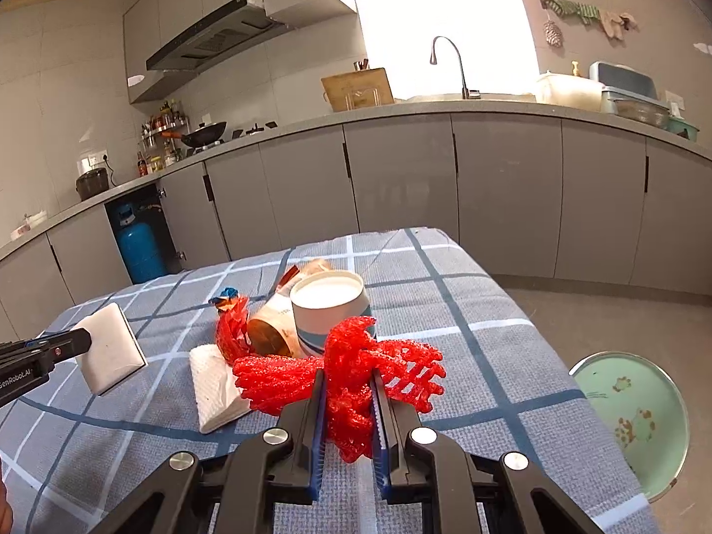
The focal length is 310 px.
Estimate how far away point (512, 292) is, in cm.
115.0
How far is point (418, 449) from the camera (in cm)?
7.1
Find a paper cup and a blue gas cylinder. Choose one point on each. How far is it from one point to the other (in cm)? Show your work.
Paper cup: at (325, 298), depth ≈ 19.8 cm
Blue gas cylinder: at (135, 240), depth ≈ 154.9 cm
Gap in the image plane ≈ 133.8 cm
Depth gap = 154.9 - 19.8 = 135.1 cm
Total distance = √(gap in the image plane² + depth gap²) = √(133.8² + 135.1²) = 190.1 cm
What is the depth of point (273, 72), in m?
1.494
